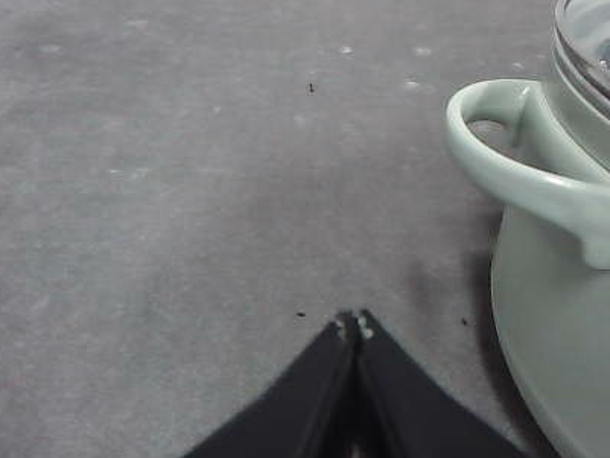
The depth at the surface at (238, 92) is 50 centimeters.
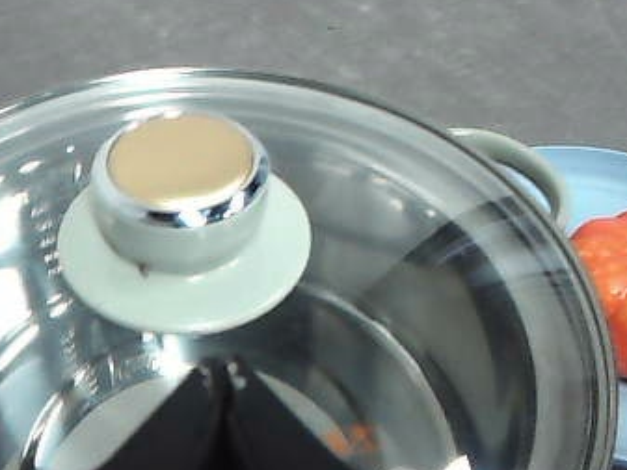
The depth at the knob seen at (181, 190) is 21 centimeters.
